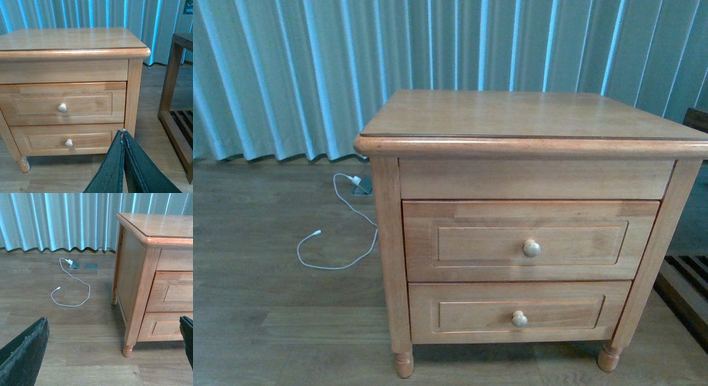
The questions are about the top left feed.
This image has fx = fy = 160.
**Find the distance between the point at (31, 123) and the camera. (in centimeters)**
Looks like 51.6 cm.

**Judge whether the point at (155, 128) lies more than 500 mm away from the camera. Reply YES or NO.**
YES.

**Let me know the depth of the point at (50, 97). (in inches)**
About 18.3 in.

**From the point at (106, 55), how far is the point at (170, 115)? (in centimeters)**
61.5 cm

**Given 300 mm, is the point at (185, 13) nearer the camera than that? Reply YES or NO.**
NO.

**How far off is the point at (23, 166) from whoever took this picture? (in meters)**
The camera is 0.643 m from the point at (23, 166).

